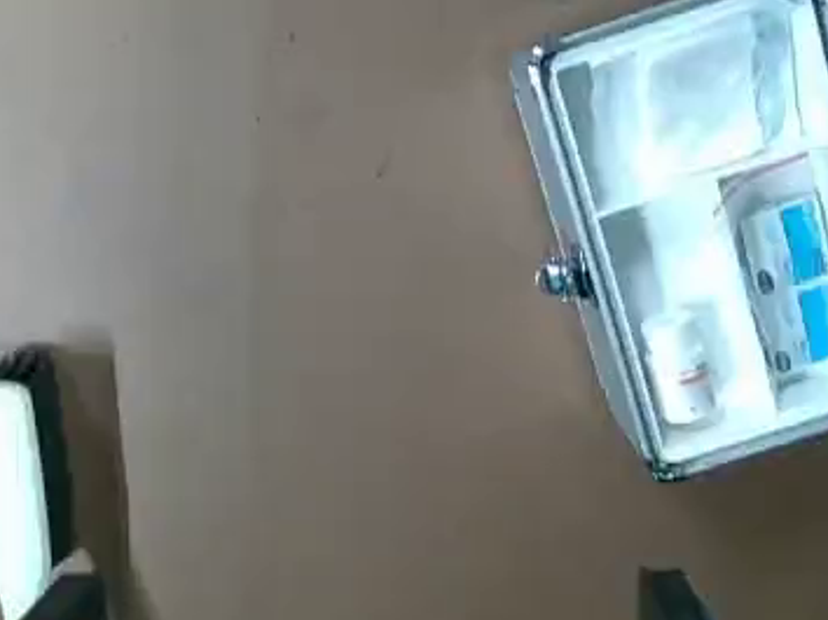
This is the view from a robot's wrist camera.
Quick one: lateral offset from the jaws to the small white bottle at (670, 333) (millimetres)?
140 right
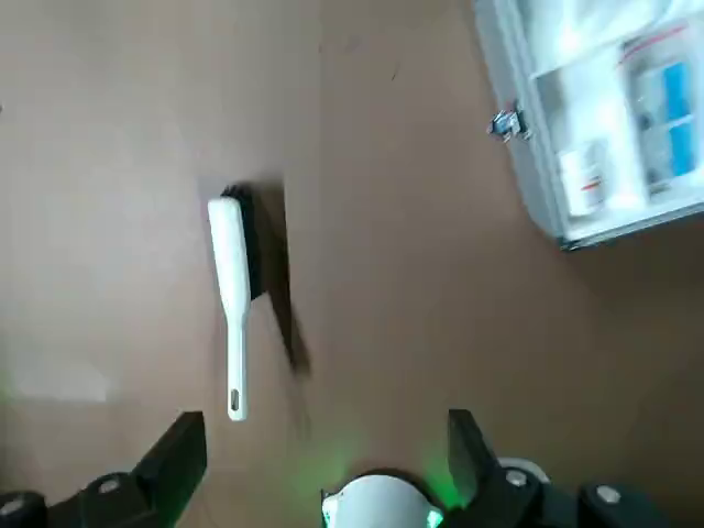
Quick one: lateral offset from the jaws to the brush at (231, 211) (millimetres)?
129 left
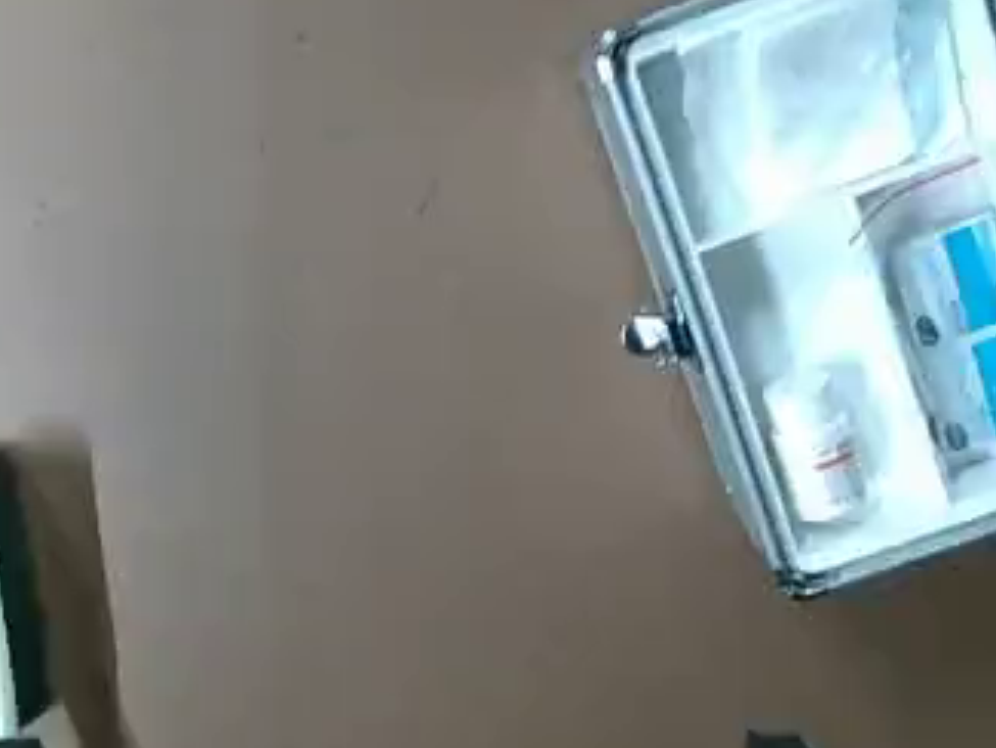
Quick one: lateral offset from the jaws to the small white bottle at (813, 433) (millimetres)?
151 right
